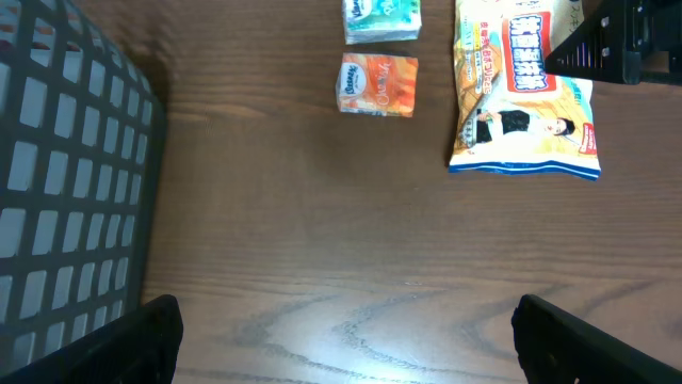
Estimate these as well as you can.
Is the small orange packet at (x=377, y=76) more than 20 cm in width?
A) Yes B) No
B
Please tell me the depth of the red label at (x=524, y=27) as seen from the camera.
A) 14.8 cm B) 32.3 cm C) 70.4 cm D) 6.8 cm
B
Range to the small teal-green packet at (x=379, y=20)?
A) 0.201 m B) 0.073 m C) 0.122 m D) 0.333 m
D
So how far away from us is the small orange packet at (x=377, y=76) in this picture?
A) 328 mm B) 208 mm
A
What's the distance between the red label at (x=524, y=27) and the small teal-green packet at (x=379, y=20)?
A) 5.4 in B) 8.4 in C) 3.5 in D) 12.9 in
A
